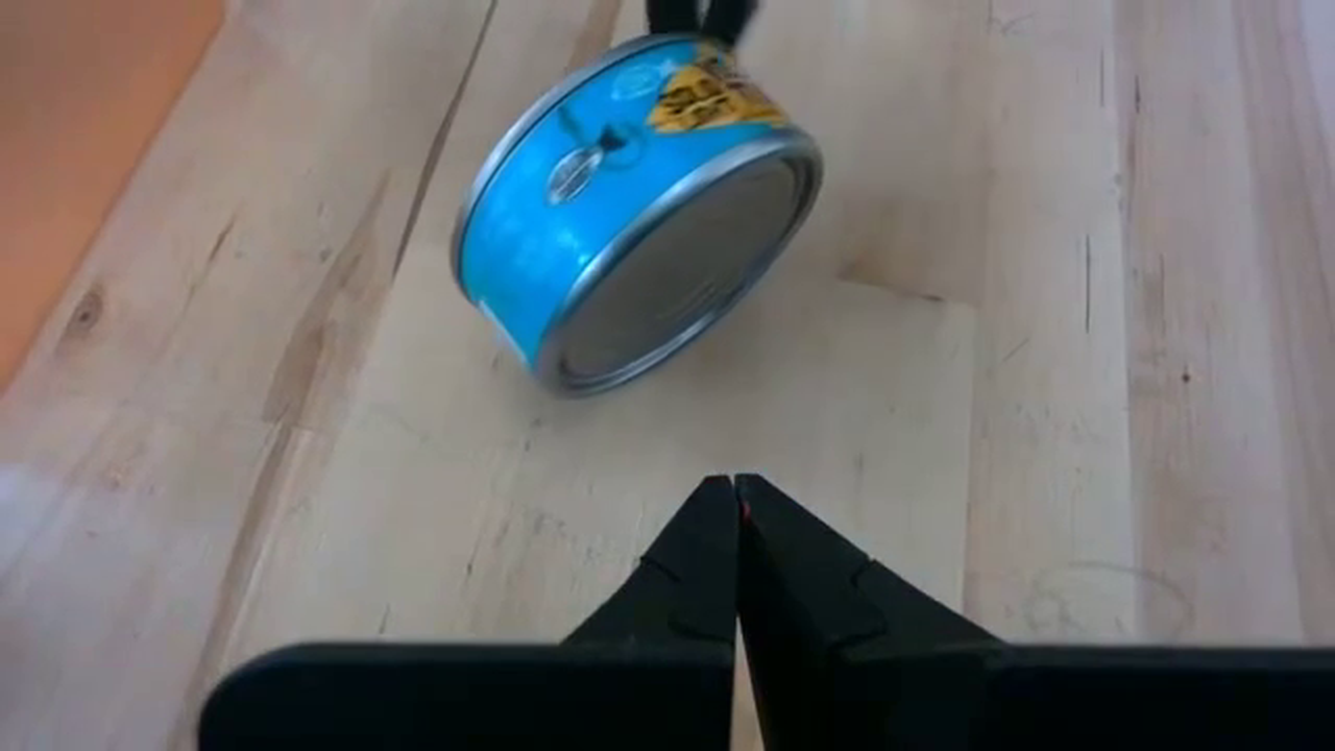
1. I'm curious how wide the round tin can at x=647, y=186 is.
About 6.9 cm.
